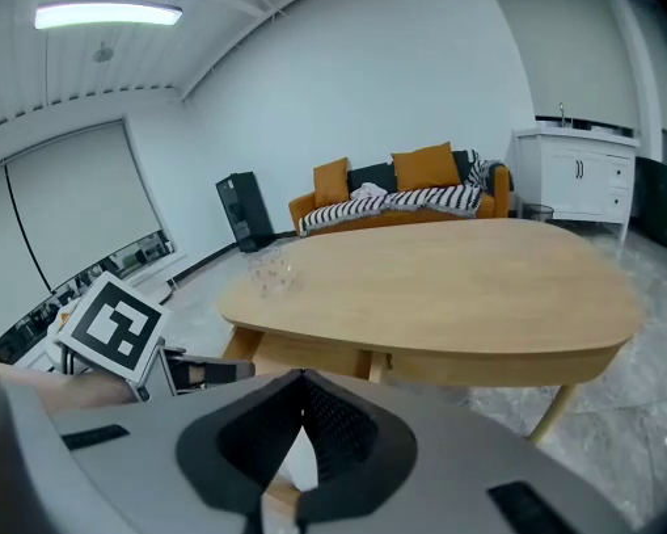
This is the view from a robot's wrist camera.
The depth at the orange sofa at [402, 184] is 1.59 m.
Between pixel [439, 218] and pixel [320, 344], the one closer to the camera is pixel [320, 344].
From where the picture was taken, pixel [414, 118] is about 1.52 m away.
The distance between the camera and pixel [220, 207] comes out to 2.86 m.
The distance between the lens and pixel [143, 259] is 1.98 m.
The estimated depth of pixel [283, 142] from the camera is 2.06 m.
Pixel [177, 151] lies at roughly 2.13 m from the camera.
